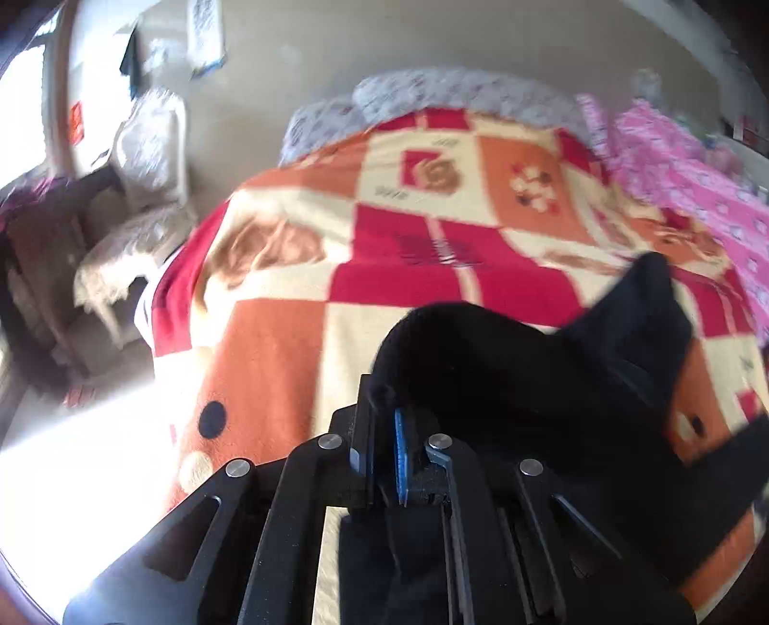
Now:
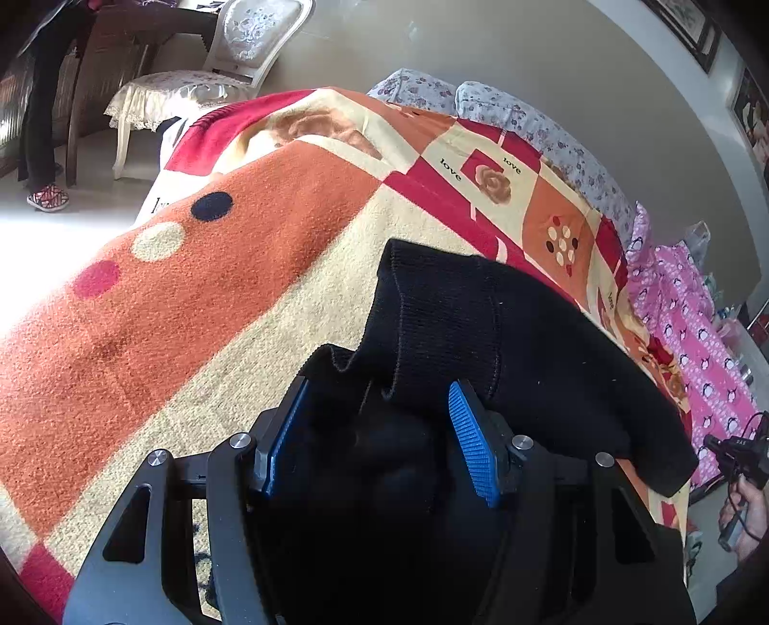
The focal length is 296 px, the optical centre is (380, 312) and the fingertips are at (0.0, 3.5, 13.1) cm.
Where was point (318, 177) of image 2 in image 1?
[274, 335]
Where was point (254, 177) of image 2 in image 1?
[224, 369]
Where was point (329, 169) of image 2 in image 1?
[278, 318]
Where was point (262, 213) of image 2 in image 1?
[250, 404]
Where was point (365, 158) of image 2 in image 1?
[304, 272]
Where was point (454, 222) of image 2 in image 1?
[407, 295]
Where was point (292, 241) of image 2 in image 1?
[286, 415]
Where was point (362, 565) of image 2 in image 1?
out of view
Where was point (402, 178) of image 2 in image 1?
[345, 271]
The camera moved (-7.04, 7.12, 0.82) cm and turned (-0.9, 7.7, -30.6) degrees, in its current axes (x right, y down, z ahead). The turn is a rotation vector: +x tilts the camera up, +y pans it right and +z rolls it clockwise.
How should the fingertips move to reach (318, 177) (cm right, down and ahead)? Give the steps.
Match in image 1: (274, 335)
Lens distortion: small
With the camera's turn undone = (274, 335) rotated by (0.9, -7.7, 30.6) degrees = (233, 260)
Parallax in x = 233 − 318 = -85 px
Pixels from centre = 233 − 380 = -147 px
Depth = (focal length × move right − pixels from centre × move ahead) / parallax = (296 × (-7.04) − (-147) × 0.82) / (-85) = (-2083.84 − (-120.54)) / (-85) = -1963.3 / (-85) = 23.1 cm
Right of the camera ≈ -5.3 cm
Down from the camera ≈ -11.6 cm
Offset = (right, down, depth) − fingertips = (-5.3, -11.6, 23.1) − (0.0, 3.5, 13.1) = (-5.3, -15.1, 10.0) cm
Between the fingers? no
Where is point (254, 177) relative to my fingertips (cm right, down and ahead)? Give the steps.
Match in image 1: (224, 369)
Lens distortion: noticeable, but triangulation still works here
With the camera's turn undone = (224, 369) rotated by (0.9, -7.7, 30.6) degrees = (164, 263)
Parallax in x = 164 − 254 = -90 px
Pixels from centre = 164 − 380 = -216 px
Depth = (focal length × move right − pixels from centre × move ahead) / parallax = (296 × (-7.04) − (-216) × 0.82) / (-90) = (-2083.84 − (-177.12)) / (-90) = -1906.72 / (-90) = 21.2 cm
Right of the camera ≈ -10.5 cm
Down from the camera ≈ -11.3 cm
Offset = (right, down, depth) − fingertips = (-10.5, -11.3, 21.2) − (0.0, 3.5, 13.1) = (-10.5, -14.8, 8.1) cm
Between the fingers? no
